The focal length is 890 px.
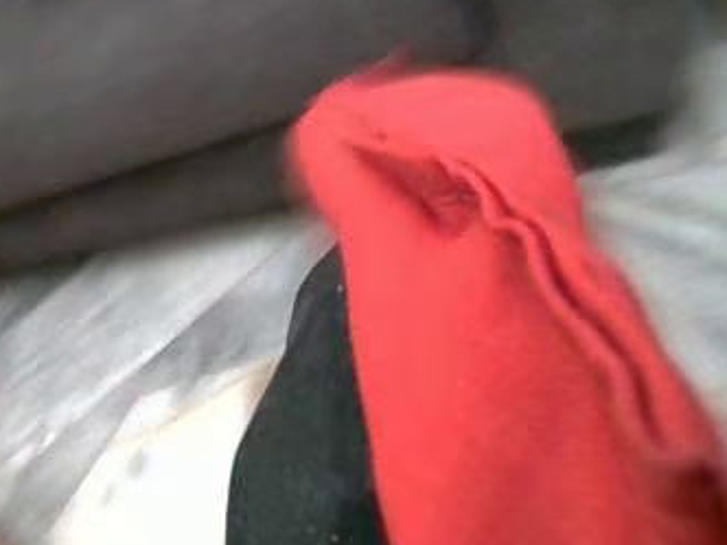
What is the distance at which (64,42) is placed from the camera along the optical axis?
2.906ft

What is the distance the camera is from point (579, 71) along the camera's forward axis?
0.859 meters

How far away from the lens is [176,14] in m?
0.842

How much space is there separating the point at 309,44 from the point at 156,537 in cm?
52.5

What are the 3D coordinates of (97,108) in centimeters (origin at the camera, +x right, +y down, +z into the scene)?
(-27.8, -17.1, 91.3)

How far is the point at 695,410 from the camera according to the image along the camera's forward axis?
0.276 ft

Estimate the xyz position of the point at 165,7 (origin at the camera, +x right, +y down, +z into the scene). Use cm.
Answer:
(-19.0, -25.4, 84.3)

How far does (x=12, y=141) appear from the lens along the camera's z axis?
96.5 centimetres

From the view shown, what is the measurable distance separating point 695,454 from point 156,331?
42.30 inches

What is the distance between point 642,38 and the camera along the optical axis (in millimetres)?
828

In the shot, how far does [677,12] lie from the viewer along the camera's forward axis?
2.658 feet

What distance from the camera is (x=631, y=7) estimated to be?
810 mm

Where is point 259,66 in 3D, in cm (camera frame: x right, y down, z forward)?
(-10.2, -20.0, 86.2)

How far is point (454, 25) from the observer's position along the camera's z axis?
0.837 metres
